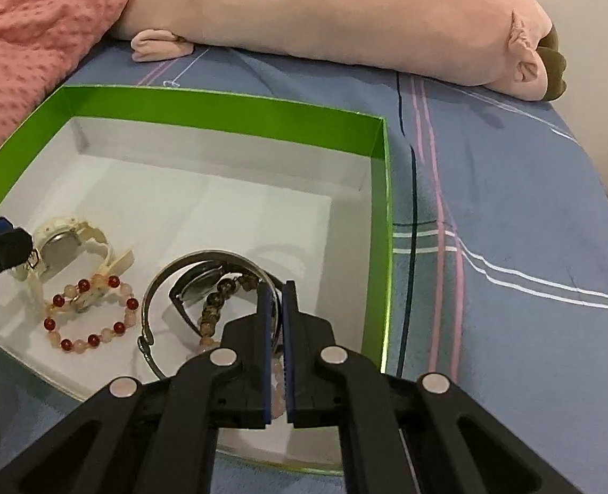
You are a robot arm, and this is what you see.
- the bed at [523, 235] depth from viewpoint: 259 mm
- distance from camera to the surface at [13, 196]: 183 mm
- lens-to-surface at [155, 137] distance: 241 mm
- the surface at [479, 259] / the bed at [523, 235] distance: 71 mm
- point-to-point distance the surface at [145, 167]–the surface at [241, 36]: 230 mm
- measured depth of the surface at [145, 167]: 256 mm
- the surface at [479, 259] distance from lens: 239 mm
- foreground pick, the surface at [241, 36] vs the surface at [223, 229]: the surface at [223, 229]
